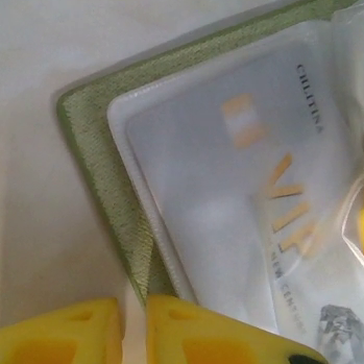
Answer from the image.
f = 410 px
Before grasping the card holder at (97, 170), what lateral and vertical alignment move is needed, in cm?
Left: 0.7 centimetres and up: 3.1 centimetres.
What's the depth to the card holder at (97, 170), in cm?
9.0 centimetres.
